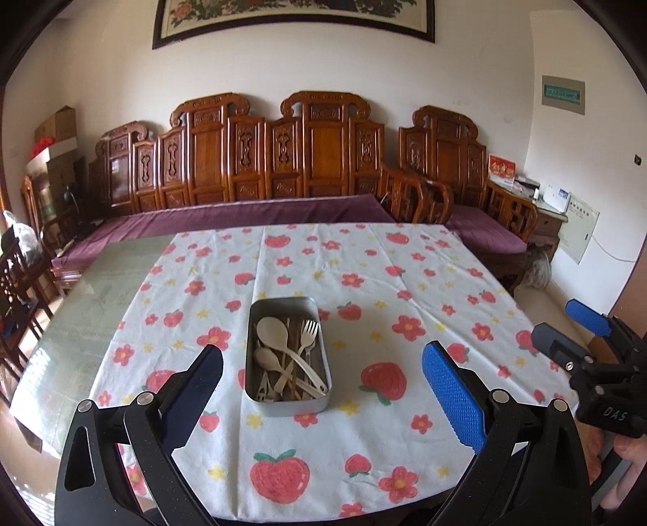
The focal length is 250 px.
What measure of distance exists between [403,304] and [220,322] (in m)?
0.39

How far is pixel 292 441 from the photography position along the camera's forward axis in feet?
0.96

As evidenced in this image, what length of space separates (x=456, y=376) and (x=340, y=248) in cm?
64.2

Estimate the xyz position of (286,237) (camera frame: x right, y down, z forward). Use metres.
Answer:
(-0.111, -0.115, 0.753)

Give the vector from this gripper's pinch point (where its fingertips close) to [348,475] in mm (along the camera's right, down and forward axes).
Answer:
(34, 231, 121)

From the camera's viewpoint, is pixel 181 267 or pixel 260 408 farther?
pixel 181 267

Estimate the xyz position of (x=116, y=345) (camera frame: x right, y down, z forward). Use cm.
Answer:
(-44.6, 15.1, 38.3)

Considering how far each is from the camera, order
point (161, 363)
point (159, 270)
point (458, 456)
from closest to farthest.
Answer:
point (458, 456), point (161, 363), point (159, 270)

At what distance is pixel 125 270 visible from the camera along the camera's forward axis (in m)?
0.60

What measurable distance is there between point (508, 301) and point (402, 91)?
4.481ft

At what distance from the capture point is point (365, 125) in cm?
125.2

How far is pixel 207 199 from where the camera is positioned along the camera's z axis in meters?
1.33

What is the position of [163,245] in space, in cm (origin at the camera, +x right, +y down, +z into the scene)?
(-54.1, -10.0, 71.3)

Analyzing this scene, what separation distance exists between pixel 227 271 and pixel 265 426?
41.1 centimetres

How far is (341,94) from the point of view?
115.3cm

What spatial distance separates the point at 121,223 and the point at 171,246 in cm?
90.6

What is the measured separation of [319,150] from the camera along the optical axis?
1.30m

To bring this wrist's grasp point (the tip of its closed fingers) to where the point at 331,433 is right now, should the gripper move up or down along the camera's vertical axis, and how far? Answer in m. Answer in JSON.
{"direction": "down", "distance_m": 0.191}

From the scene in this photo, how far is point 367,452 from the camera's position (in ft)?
0.91

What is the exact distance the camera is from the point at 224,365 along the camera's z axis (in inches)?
15.31

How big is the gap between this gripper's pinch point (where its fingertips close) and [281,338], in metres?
0.31

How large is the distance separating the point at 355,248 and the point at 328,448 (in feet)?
1.78

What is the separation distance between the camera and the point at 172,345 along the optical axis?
1.337ft

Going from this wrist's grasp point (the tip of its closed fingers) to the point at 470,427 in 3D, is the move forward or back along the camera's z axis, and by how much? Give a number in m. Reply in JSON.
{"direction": "back", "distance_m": 0.068}

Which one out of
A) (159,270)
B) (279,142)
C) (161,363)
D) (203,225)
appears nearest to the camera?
(161,363)

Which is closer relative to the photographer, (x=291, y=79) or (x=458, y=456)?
(x=458, y=456)

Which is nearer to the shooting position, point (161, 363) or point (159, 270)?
point (161, 363)
